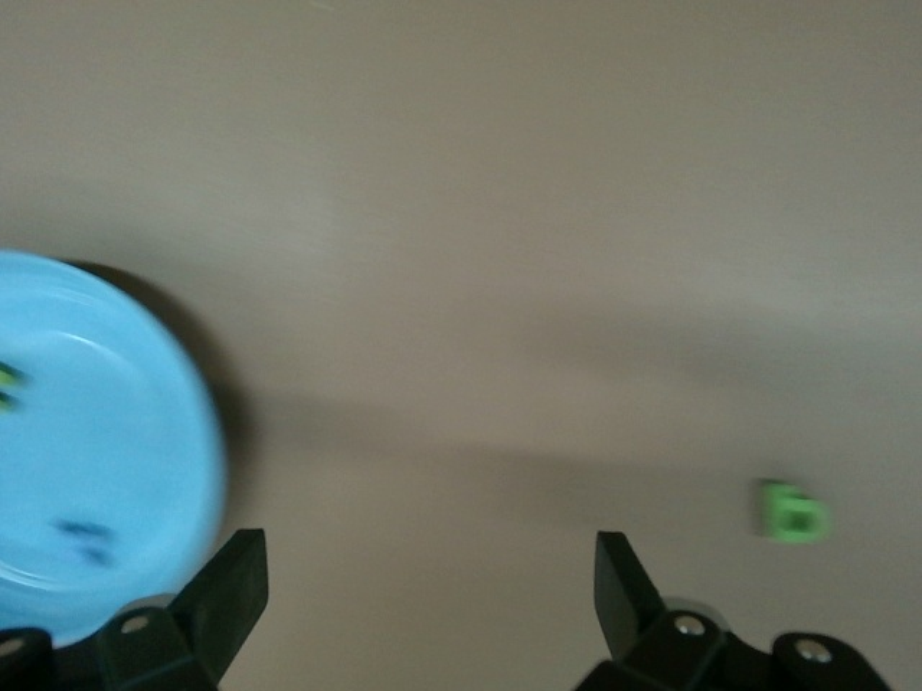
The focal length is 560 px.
If I draw an arrow from the green lower-case letter at (788, 513) to the gripper, does it point left or right? Answer: left
If someone looks at this photo as it is, which side, left or right, should they search for the blue plate at (103, 432)? Answer: left
